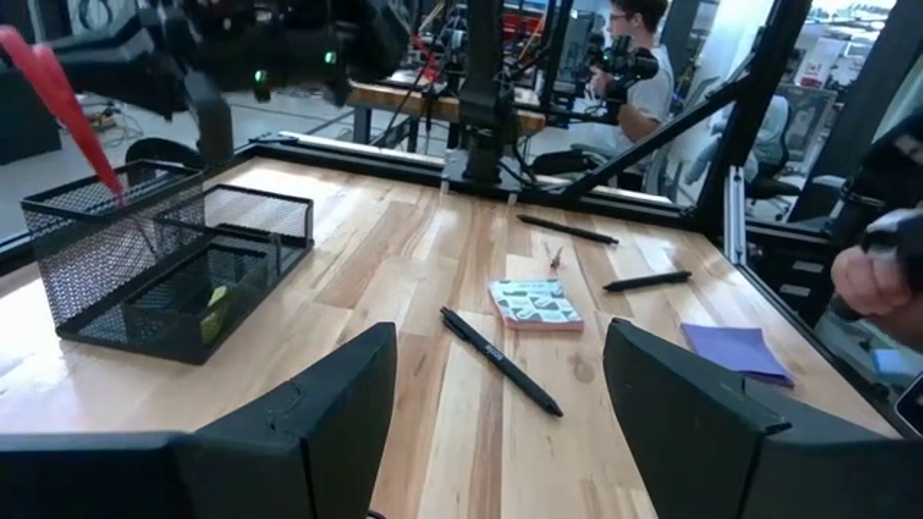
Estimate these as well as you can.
Which way is the organizer at pixel x=165, y=260 from the gripper, left or right?
left

What's the distance from the claw tips to the black pen at pixel x=453, y=322? In inches, please. Number only.
10.8

how far forward along the tool axis is the organizer at pixel x=165, y=260 relative to the finger tips
In inches, please. Number only.
9.2

